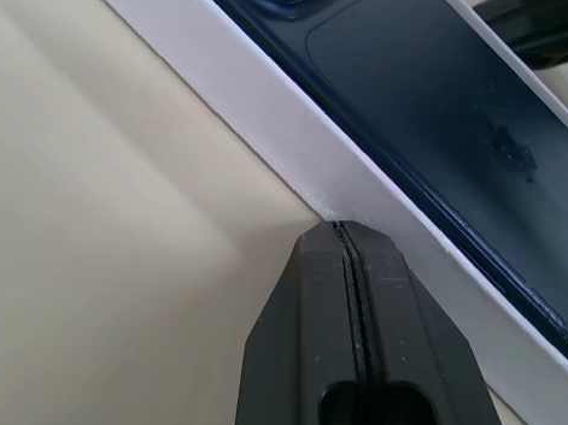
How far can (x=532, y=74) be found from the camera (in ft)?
0.464

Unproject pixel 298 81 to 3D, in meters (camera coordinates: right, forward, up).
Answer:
(0.003, 0.091, 0.025)

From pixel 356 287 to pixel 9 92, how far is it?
0.074m

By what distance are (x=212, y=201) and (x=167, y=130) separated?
0.019 metres

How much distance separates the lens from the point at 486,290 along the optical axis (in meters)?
0.088

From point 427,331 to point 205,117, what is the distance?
0.065 metres

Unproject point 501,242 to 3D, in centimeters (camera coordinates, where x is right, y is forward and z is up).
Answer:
(4.3, 9.4, -0.6)

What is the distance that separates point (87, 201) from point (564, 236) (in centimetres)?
10.3

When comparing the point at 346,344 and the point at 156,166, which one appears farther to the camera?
the point at 156,166

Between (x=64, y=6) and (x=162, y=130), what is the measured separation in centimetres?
3.5

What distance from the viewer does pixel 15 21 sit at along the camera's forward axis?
96 mm

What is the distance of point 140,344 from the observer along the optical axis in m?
0.081

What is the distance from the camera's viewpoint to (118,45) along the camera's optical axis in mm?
103

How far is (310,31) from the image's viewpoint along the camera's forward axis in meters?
0.096

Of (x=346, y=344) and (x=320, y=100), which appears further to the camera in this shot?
(x=320, y=100)

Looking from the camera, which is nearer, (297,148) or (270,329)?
(270,329)

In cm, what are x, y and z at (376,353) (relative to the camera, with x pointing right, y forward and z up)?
(1.2, 6.1, -1.8)

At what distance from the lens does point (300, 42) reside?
93mm

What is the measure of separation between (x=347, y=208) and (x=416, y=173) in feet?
0.050

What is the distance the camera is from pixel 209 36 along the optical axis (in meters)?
0.092

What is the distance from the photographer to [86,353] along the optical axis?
0.253 ft
